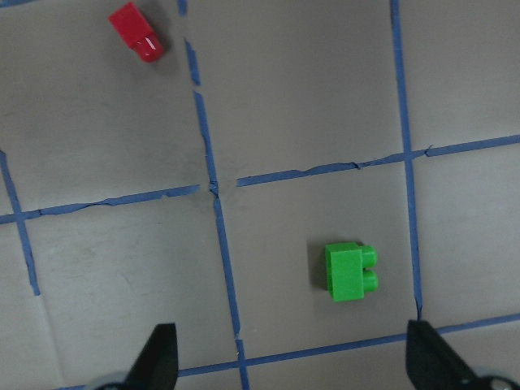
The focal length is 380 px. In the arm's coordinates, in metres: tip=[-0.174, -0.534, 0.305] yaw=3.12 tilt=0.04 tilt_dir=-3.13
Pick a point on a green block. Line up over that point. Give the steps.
Green block: at (349, 259)
Going straight down, the gripper lands at: (262, 214)
Offset right in the picture ~ 0.101 m
Offset up in the picture ~ -0.052 m
Picture right, in the arm's axes = (cos(yaw), sin(yaw)) = (cos(3.12), sin(3.12)) = (-1.000, 0.022)
Picture up, in the arm's axes = (-sin(yaw), cos(yaw)) = (-0.022, -1.000)
Move = offset right * picture right + offset up * picture up = 0.101 * (-1.000, 0.022) + (-0.052) * (-0.022, -1.000) = (-0.100, 0.054) m
Target = tip + move = (-0.174, -0.534) + (-0.100, 0.054) = (-0.274, -0.480) m
Length of the move = sqrt((-0.100)**2 + 0.054**2) = 0.114 m
Lined up to begin with (within 0.02 m)? 0.114 >= 0.02, so no
